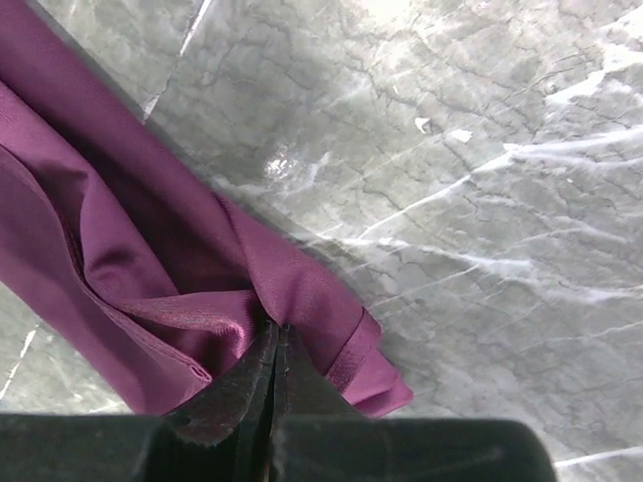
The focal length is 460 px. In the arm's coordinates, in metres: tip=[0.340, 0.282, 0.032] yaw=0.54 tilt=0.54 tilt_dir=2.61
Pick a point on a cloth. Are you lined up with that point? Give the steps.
Cloth: pixel (111, 235)
Where the gripper would land: (294, 313)
Gap right in the image ≈ -0.056 m
Gap up in the image ≈ 0.030 m
Image right, in the arm's axes = (cos(yaw), sin(yaw)) = (cos(0.54), sin(0.54)) = (0.858, 0.514)
Image up, in the arm's axes = (-sin(yaw), cos(yaw)) = (-0.514, 0.858)
Move = gap right × image right + gap up × image up = -0.056 × (0.858, 0.514) + 0.030 × (-0.514, 0.858) = (-0.063, -0.003) m
Goal = tip + move = (0.340, 0.282) + (-0.063, -0.003) = (0.277, 0.279) m
Distance to move = √((-0.063)² + (-0.003)²) = 0.063 m
Lined up (within 0.02 m)? 0.063 ≥ 0.02, so no
